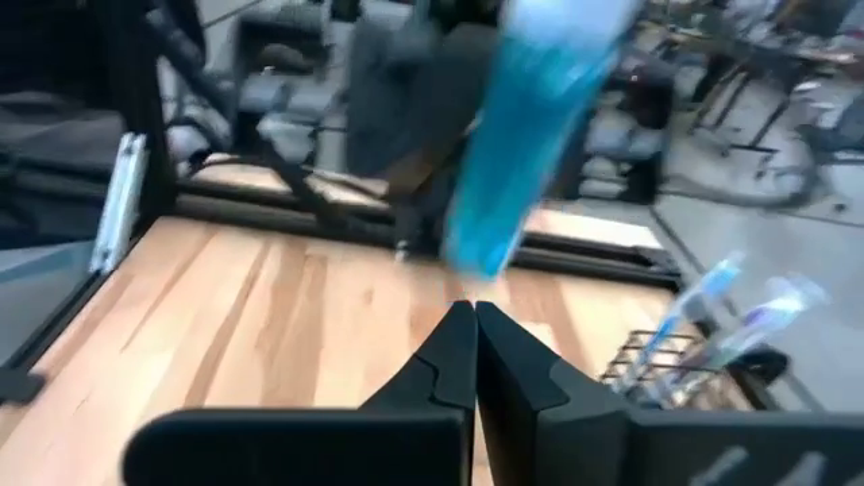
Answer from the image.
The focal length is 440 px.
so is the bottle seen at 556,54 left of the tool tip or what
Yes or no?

no

